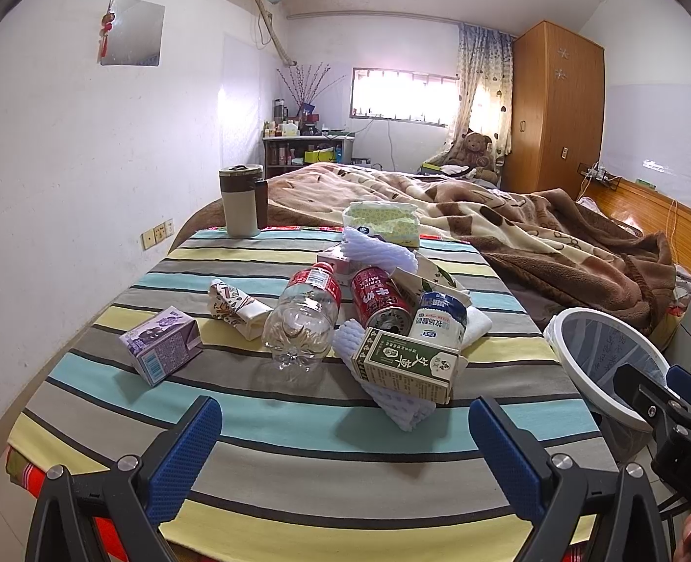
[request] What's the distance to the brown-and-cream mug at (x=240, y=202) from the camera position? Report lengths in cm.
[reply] 51.6 centimetres
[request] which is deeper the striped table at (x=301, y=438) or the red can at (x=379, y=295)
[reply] the red can
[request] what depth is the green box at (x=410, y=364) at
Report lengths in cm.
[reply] 19.2 centimetres
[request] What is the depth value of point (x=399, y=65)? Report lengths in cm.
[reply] 226.4 centimetres
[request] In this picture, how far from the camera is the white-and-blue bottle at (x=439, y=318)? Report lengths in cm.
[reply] 23.4 centimetres
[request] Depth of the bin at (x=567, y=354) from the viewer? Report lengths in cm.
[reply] 27.4 centimetres
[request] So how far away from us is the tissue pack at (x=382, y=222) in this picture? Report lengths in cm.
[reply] 54.2 centimetres
